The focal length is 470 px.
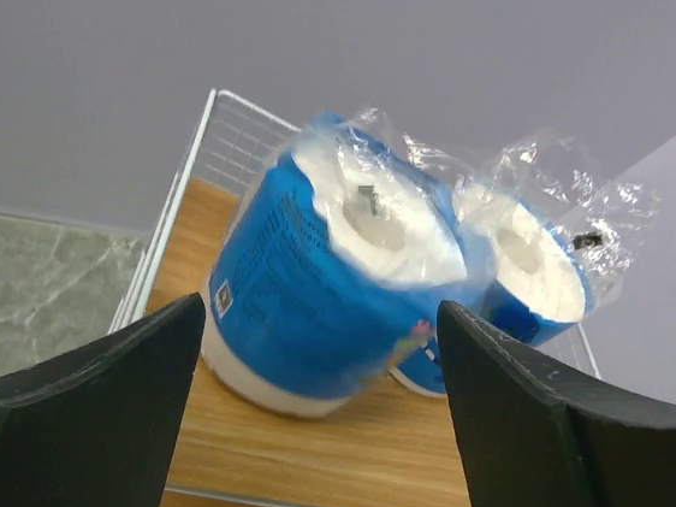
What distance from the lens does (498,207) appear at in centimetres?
26.3

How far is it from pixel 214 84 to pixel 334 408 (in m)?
0.420

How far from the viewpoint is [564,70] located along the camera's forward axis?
62.7 centimetres

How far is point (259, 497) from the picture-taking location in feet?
0.743

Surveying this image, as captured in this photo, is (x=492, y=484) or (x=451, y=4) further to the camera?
(x=451, y=4)

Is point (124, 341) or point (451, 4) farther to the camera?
point (451, 4)

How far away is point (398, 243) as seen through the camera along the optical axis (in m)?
0.188

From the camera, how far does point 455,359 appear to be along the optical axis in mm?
128

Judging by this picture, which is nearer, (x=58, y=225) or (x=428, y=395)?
(x=428, y=395)

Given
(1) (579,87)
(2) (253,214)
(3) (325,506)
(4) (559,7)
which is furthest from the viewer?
(1) (579,87)

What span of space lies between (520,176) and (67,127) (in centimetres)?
53.5

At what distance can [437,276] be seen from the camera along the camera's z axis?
0.189 metres

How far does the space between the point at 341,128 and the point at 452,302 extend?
9.5 cm

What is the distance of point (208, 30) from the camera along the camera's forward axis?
488 millimetres

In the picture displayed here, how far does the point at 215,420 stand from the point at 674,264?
77.3 centimetres

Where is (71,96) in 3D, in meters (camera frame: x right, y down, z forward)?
(-0.300, -0.176, 0.525)

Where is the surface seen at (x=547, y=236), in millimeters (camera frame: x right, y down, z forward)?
(126, -10, 282)

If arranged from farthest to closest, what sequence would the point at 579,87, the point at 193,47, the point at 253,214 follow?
the point at 579,87 > the point at 193,47 > the point at 253,214

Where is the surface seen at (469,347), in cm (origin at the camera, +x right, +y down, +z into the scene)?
(3.2, 2.3, 11.5)

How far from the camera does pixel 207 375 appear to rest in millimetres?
245

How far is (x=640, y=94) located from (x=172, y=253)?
71.8 cm

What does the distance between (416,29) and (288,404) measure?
462mm

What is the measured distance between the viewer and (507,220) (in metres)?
0.268
